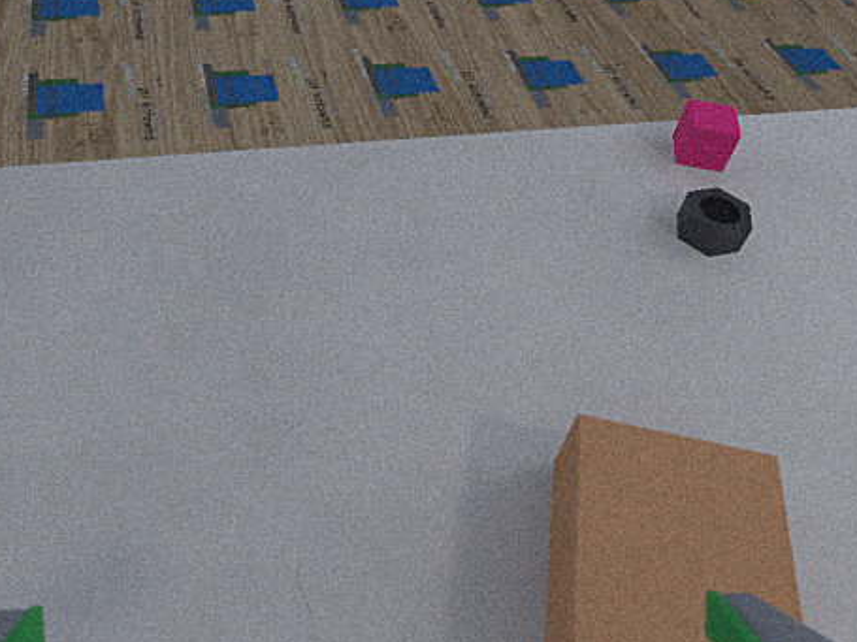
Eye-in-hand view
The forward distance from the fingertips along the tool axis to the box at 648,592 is 8 centimetres.
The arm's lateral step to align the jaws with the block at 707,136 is 15 centimetres right.
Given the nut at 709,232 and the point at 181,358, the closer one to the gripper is the point at 181,358.
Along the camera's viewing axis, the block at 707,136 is 37 centimetres out.
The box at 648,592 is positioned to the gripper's right.
